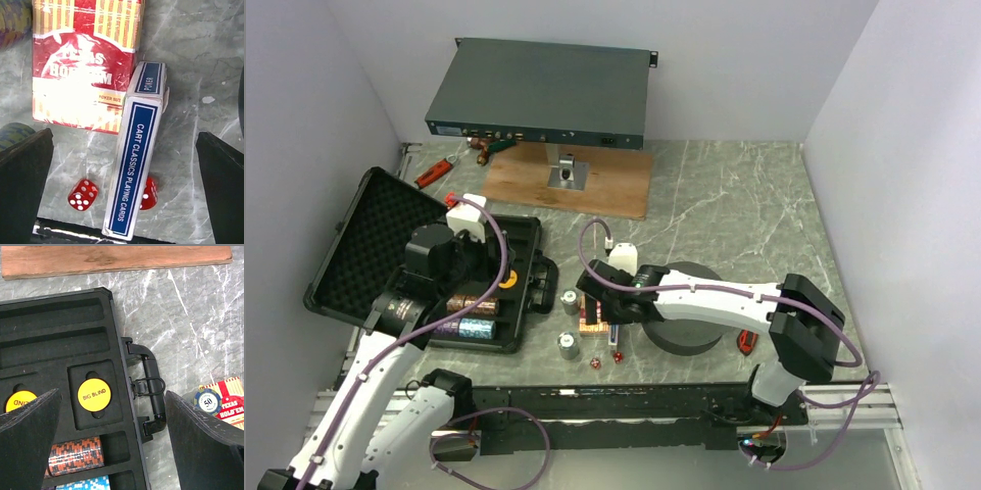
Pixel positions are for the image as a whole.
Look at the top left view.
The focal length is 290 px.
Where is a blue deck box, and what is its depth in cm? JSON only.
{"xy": [137, 149], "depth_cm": 14.5}
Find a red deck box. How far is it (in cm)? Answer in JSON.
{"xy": [83, 69], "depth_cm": 18.2}
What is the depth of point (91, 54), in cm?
17.8
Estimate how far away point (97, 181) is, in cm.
23.7
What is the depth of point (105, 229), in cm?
16.7
